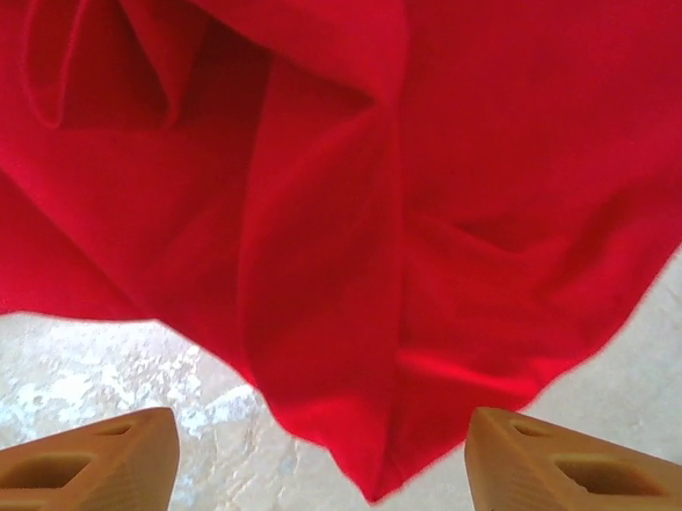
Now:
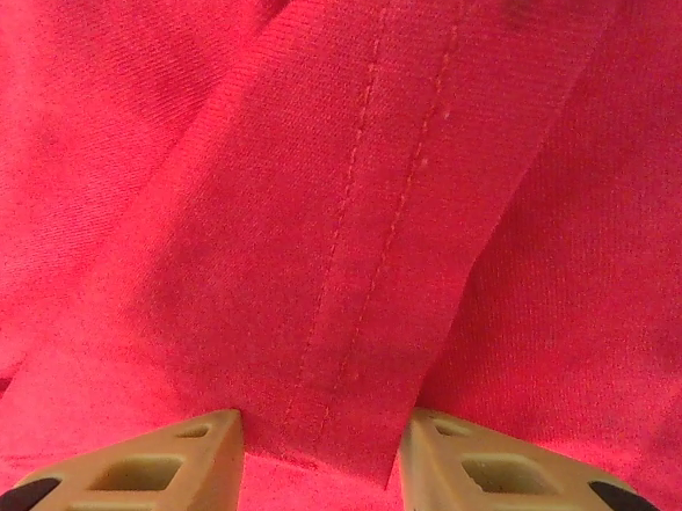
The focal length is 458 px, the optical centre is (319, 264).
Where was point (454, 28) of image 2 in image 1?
out of view
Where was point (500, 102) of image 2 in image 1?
out of view
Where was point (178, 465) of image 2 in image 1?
on the gripper
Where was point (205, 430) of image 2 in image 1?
on the gripper
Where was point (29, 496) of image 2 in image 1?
on the gripper
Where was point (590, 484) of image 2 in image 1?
on the gripper
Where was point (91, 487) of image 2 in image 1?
on the gripper
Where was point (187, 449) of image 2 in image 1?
on the gripper
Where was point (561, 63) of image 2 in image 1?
out of view
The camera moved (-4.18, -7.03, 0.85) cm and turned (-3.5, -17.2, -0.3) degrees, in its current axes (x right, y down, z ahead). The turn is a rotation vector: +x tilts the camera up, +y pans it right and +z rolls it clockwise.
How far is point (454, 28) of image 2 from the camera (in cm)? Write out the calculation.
Same point in image 1: out of view, so can't triangulate
Depth ≈ 5.9 cm
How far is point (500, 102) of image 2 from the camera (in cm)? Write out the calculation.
Same point in image 1: out of view, so can't triangulate
Depth ≈ 6.3 cm
